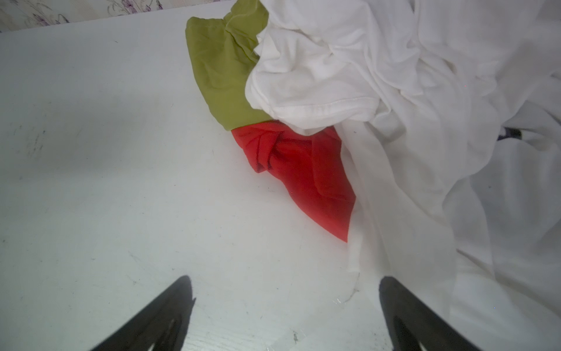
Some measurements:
Q: Hooking the large white cloth seen at 417,75 and towing it leftward across the picture would take it which way, away from the centre or toward the centre?
(A) away from the centre (B) toward the centre
A: B
Q: Which way should the large white cloth seen at 417,75 slide to reach the nearer side edge of the photo, right or left?
(A) right (B) left
A: A
